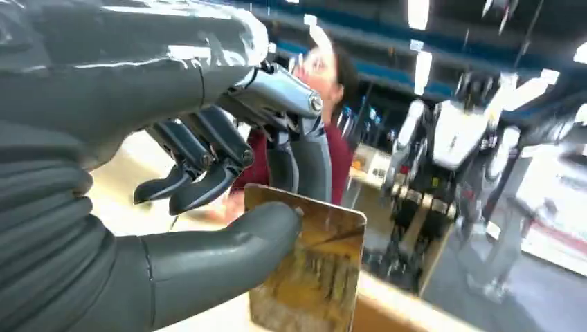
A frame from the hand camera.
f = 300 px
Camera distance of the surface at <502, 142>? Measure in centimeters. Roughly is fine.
168 cm.
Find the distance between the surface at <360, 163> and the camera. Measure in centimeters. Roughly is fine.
288 cm.
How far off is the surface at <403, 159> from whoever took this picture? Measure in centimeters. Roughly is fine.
193 cm.
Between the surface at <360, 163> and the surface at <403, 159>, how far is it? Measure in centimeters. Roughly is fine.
96 cm.
